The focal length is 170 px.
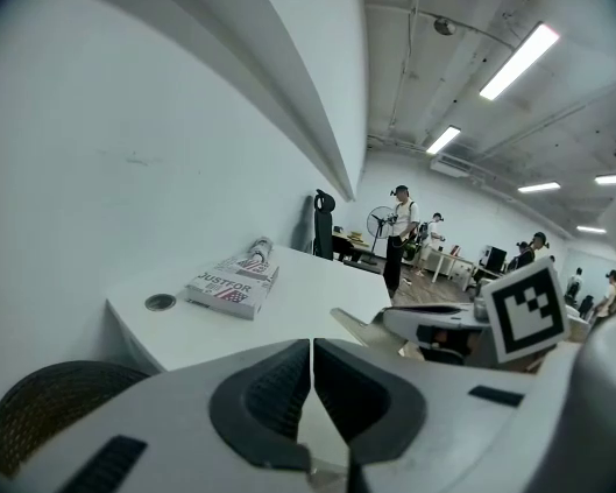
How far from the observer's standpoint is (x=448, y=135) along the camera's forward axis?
2285mm

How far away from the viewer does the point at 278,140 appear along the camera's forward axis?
75.3 centimetres

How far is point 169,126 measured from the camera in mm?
295

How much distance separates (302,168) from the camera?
3.642 ft

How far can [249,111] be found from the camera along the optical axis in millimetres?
518

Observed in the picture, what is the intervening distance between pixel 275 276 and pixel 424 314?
0.445 metres

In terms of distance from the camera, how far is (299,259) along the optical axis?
32.49 inches

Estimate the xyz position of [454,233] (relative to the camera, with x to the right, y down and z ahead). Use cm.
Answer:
(402.9, -36.8, 401.7)

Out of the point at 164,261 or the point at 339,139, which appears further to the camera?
the point at 339,139

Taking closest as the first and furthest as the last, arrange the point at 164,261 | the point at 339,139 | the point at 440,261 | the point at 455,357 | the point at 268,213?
the point at 455,357
the point at 164,261
the point at 268,213
the point at 339,139
the point at 440,261

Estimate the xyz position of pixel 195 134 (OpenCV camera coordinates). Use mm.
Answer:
(-294, -294, 368)

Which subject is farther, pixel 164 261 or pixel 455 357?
pixel 164 261

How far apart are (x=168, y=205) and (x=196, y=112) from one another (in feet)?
0.827

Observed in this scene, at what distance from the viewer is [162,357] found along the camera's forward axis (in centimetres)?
19.3

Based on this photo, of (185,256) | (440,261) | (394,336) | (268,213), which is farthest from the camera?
(440,261)

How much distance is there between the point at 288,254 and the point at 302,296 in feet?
1.290

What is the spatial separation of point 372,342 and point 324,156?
1576mm

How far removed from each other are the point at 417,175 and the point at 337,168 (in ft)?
12.180

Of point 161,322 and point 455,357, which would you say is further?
point 161,322

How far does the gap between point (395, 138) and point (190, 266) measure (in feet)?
16.235

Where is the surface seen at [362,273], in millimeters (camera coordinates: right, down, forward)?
(266, 130, 827)

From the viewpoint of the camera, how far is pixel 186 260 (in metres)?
0.460

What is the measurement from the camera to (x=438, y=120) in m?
2.568
